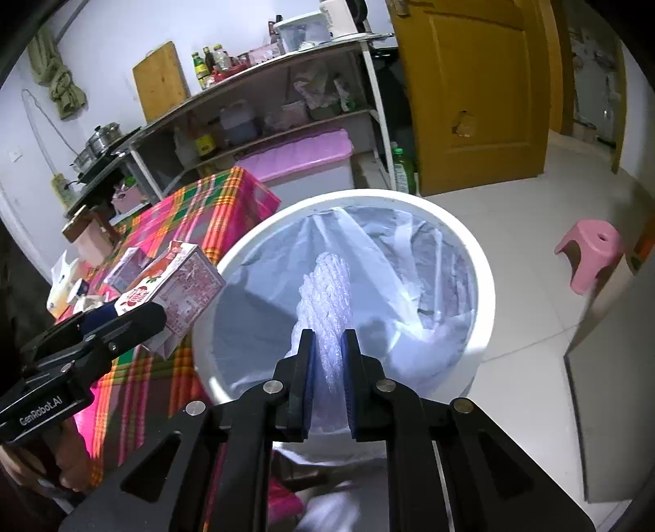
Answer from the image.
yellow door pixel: column 475, row 90
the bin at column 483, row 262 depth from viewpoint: 15.6 centimetres.
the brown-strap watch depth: Not visible.
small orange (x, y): No small orange in this image.
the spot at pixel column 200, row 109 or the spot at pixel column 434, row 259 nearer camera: The spot at pixel column 434, row 259.
